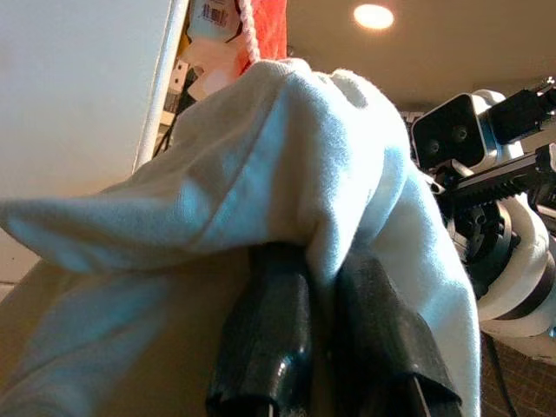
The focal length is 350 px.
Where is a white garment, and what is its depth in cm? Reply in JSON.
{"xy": [294, 155], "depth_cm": 7.7}
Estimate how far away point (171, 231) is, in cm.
7.7
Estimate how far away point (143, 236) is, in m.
0.078
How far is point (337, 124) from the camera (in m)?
0.075
